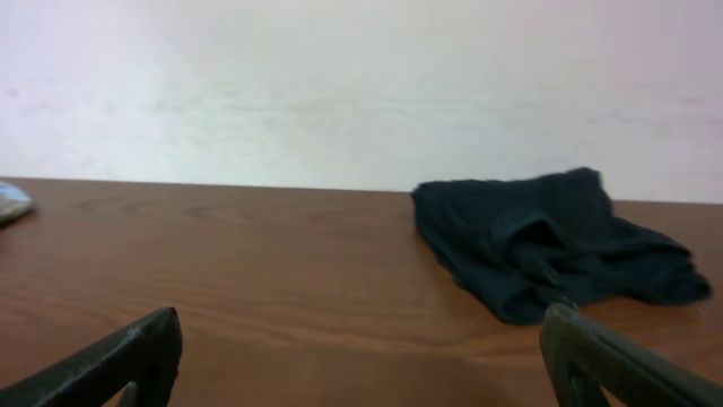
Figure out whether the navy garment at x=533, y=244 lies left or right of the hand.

Right.

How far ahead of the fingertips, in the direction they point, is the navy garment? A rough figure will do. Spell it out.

Ten inches.

